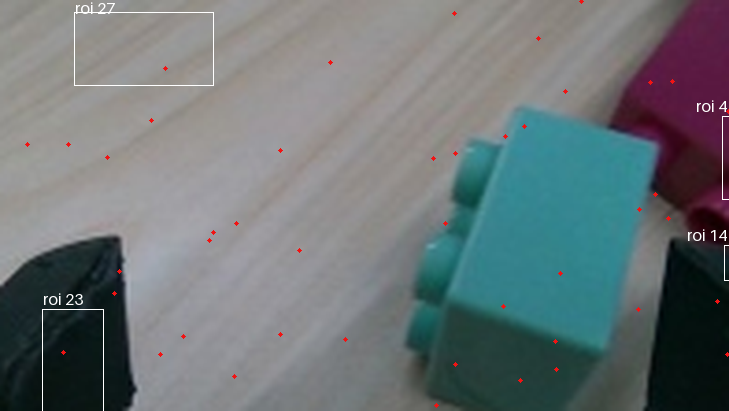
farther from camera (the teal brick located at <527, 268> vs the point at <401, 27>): point at <401, 27>
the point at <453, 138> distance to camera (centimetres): 15
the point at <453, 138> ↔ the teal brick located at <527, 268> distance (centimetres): 5
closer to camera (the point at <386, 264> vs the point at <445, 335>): point at <445, 335>
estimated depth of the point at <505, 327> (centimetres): 10
